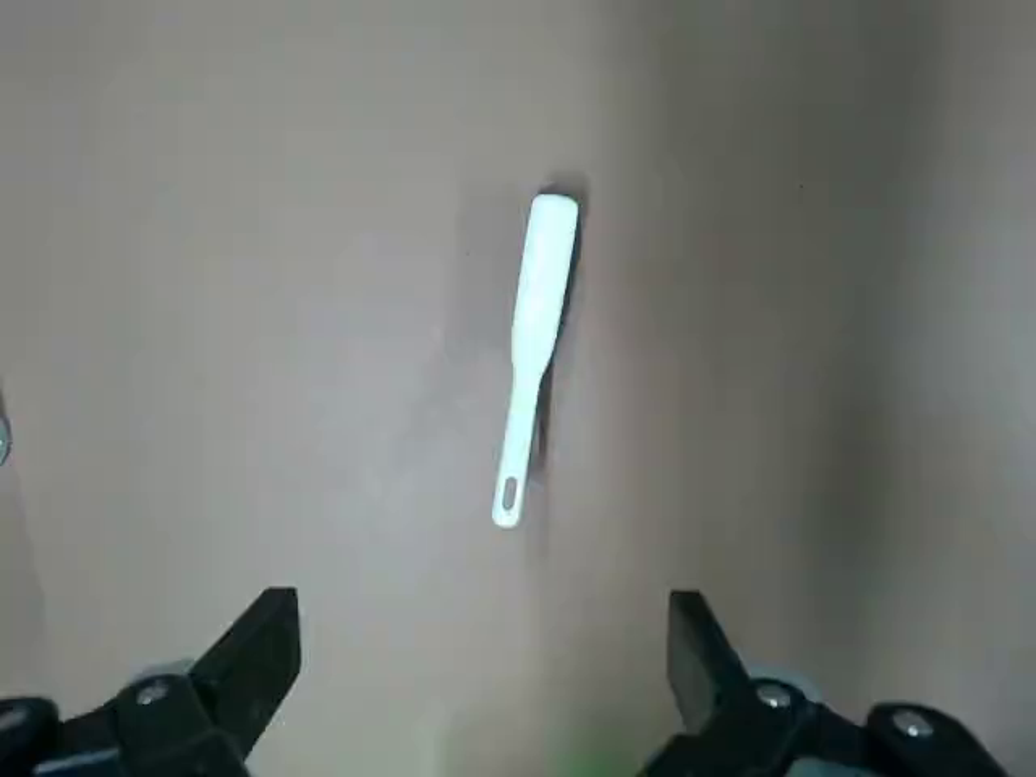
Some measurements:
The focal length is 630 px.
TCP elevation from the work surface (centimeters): 43
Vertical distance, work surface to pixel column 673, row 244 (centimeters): 0
